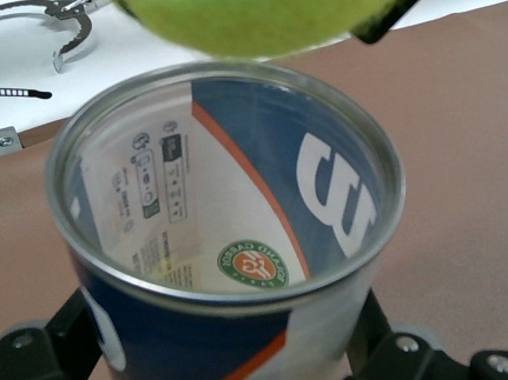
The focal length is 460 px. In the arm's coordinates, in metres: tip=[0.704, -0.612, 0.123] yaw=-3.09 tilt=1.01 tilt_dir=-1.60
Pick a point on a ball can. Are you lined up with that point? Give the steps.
Ball can: at (231, 235)
Going straight down, the gripper lands at: (228, 306)
Offset right in the picture: about -0.001 m
Offset up in the picture: about 0.020 m
Picture right, in the arm's axes = (cos(yaw), sin(yaw)) = (cos(-3.09), sin(-3.09)) = (-0.999, -0.052)
Picture up, in the arm's axes = (-sin(yaw), cos(yaw)) = (0.052, -0.999)
Move = offset right * picture right + offset up * picture up = -0.001 * (-0.999, -0.052) + 0.020 * (0.052, -0.999) = (0.002, -0.020) m
Target = tip + move = (0.704, -0.612) + (0.002, -0.020) = (0.706, -0.632) m
Length of the move = sqrt(0.002^2 + (-0.020)^2) = 0.02010 m
Lined up (within 0.02 m)? 0.02010 >= 0.02, so no
